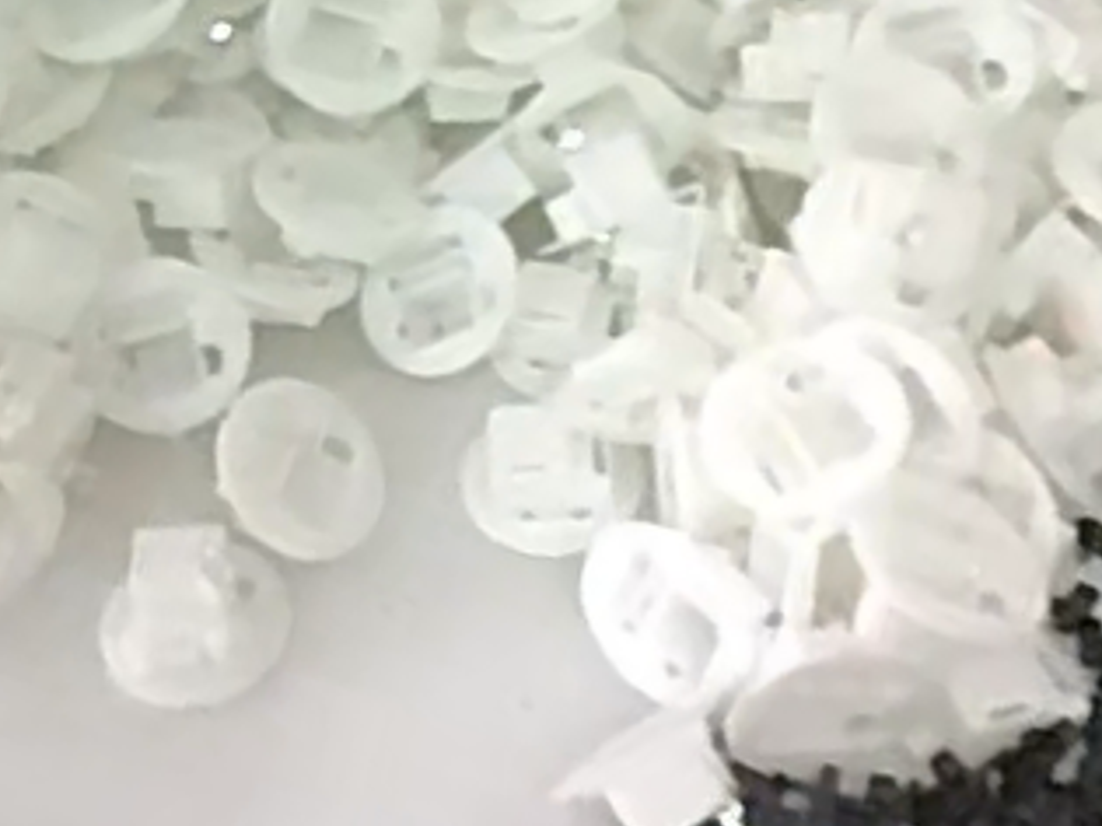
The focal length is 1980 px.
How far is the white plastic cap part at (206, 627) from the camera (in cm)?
34.5
